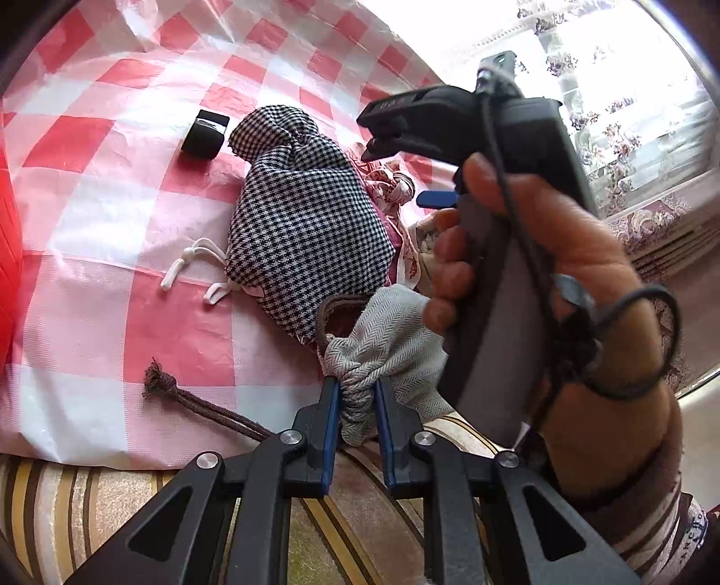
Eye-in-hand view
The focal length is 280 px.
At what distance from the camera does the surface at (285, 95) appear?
It's 10.0in away.
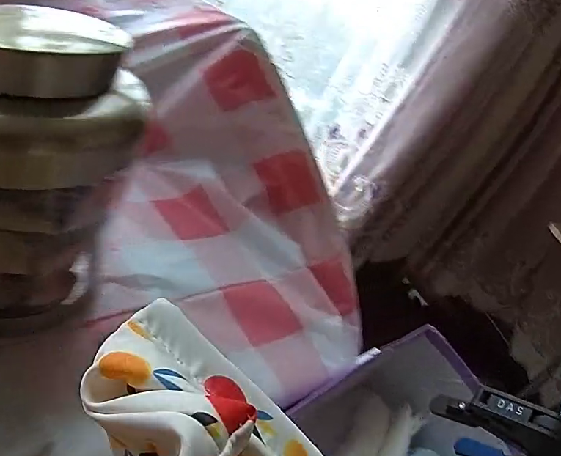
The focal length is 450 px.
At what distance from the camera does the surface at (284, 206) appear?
It's 16.7in away.
